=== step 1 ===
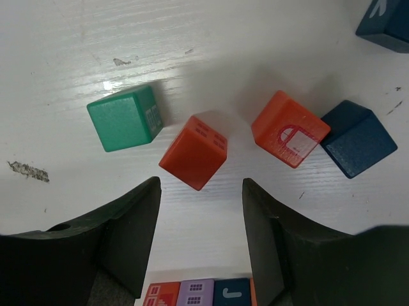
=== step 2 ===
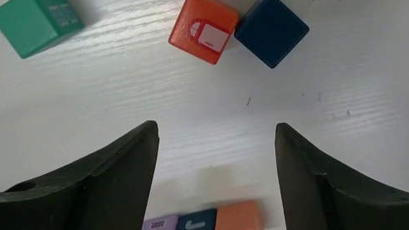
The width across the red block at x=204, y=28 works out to 29 millimeters.
